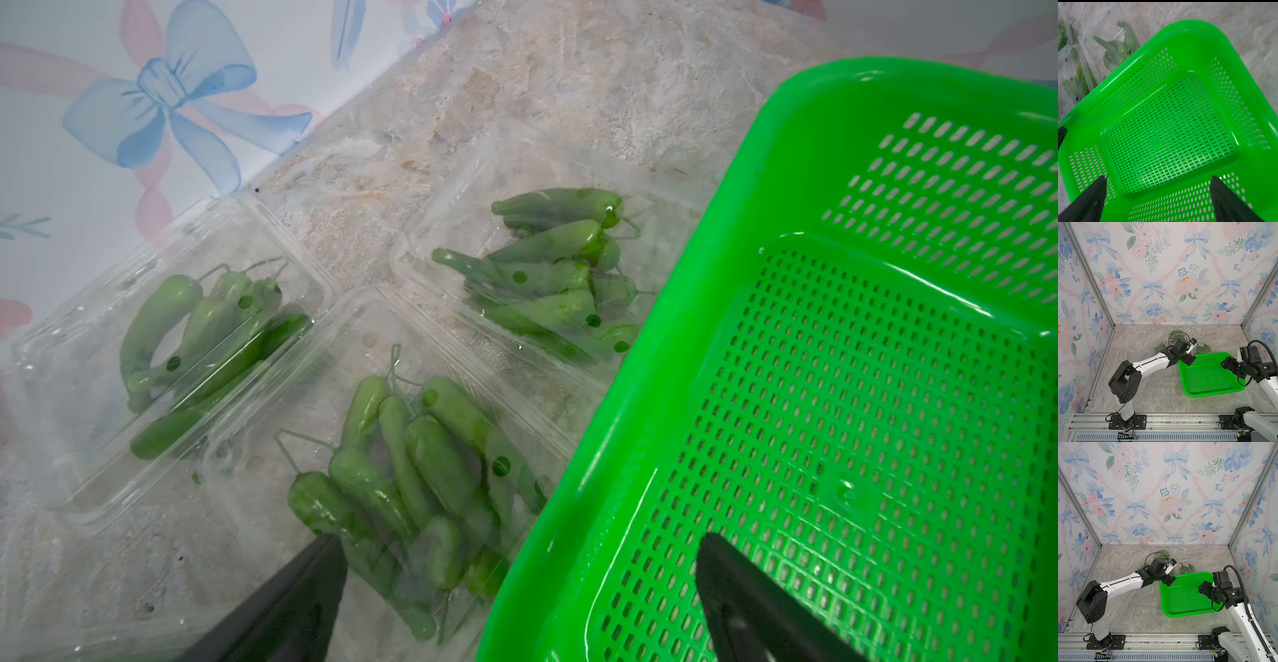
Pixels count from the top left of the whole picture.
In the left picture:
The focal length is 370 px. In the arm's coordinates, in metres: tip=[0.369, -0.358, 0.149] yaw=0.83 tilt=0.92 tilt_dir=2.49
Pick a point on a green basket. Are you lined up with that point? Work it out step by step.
Green basket: at (617, 457)
Going straight down, the gripper lands at: (532, 541)
Error right in the picture ≈ 0.032 m
Error up in the picture ≈ 0.026 m
Picture right, in the arm's axes = (cos(yaw), sin(yaw)) = (cos(0.83), sin(0.83)) = (0.675, 0.738)
Picture up, in the arm's axes = (-sin(yaw), cos(yaw)) = (-0.738, 0.675)
Move = error right × picture right + error up × picture up = 0.032 × (0.675, 0.738) + 0.026 × (-0.738, 0.675) = (0.002, 0.041) m
Goal = tip + move = (0.369, -0.358) + (0.002, 0.041) = (0.371, -0.317) m
Length of the move = √(0.002² + 0.041²) = 0.041 m
Lined up (within 0.02 m)? 0.041 ≥ 0.02, so no
